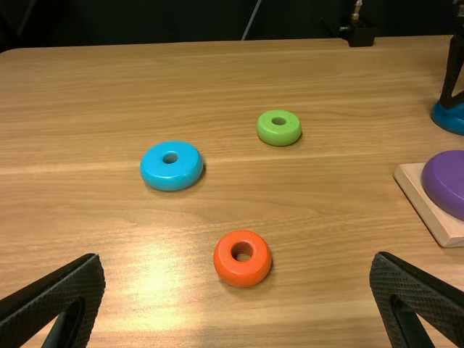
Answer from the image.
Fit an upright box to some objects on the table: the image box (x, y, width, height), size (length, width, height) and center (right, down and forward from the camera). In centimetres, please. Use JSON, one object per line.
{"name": "orange ring", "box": [213, 230, 58, 57], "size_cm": [4.0, 4.0, 2.1], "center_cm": [0.7, 6.7, 21.4]}

